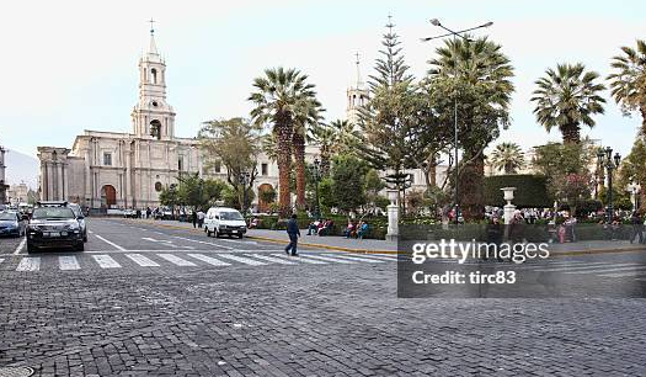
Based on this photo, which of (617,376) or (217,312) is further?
(217,312)

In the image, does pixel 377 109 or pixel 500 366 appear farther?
pixel 377 109

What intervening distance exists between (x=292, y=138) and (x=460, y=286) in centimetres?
3432

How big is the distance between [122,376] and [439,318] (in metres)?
4.84

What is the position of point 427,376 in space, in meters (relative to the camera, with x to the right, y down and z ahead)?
(1.05, 1.88, 5.56)

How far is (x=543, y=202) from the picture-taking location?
4755 centimetres

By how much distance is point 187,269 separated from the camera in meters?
15.2

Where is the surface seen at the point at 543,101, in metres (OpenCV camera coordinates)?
(15.76, -6.21, 39.58)

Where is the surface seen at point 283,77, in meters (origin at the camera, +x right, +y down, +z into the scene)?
(-3.05, -8.66, 43.25)

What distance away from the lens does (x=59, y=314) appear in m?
8.66

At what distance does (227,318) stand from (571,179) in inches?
1381

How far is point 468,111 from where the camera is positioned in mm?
33576

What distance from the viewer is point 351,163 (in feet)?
146

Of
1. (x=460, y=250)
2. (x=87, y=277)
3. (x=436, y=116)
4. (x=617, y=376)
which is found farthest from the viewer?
(x=436, y=116)

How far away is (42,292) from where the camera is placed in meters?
10.9

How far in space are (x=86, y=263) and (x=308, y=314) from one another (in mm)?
10304

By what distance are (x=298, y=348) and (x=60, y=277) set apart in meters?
8.68

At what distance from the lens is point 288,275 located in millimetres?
14014

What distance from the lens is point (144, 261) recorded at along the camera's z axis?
677 inches

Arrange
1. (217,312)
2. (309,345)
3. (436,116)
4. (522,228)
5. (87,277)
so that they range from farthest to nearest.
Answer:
(436,116)
(522,228)
(87,277)
(217,312)
(309,345)

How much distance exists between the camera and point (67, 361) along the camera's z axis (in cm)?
611

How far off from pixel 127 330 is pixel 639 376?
617cm
